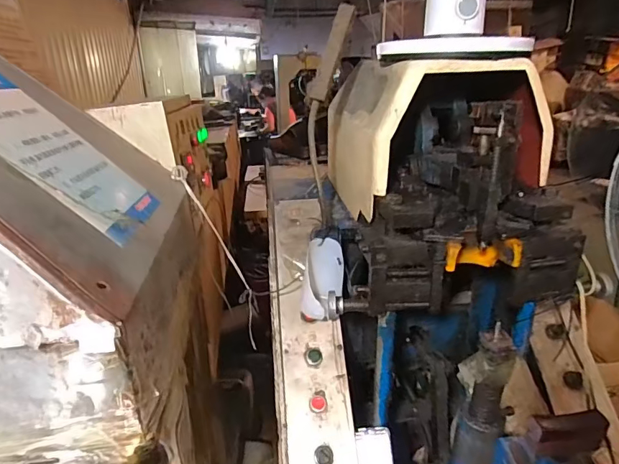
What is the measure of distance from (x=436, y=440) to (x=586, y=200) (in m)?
1.988

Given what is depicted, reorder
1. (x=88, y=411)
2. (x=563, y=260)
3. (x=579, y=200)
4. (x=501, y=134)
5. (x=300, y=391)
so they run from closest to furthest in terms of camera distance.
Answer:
(x=88, y=411) < (x=501, y=134) < (x=563, y=260) < (x=300, y=391) < (x=579, y=200)

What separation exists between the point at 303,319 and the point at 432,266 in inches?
12.88

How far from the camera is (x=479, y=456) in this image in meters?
0.753

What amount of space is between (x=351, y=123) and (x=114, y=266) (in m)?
0.593

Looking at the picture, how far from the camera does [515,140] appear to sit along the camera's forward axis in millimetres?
628

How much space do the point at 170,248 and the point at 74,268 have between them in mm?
227

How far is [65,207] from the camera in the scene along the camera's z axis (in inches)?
19.65

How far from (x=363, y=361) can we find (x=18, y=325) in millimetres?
812

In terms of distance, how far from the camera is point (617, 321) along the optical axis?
126.3cm

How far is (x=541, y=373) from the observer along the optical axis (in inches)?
34.91

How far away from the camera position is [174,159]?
2.858ft

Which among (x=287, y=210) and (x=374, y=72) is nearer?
(x=374, y=72)

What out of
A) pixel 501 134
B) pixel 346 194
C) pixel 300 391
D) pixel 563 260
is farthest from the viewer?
pixel 346 194

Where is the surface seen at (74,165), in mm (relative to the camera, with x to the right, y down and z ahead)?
(-313, -89, 580)

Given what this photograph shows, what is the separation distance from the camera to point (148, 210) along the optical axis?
645 mm

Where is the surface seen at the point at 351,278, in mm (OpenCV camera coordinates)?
(86, 94, 884)

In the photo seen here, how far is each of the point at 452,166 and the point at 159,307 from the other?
52.4 cm

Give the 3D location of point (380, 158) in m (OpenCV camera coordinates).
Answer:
(0.118, -0.123, 0.724)

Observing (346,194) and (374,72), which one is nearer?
(374,72)

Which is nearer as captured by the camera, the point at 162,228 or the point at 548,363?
the point at 162,228

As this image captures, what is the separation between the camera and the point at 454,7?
2.350ft

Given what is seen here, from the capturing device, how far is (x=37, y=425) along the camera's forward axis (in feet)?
1.443
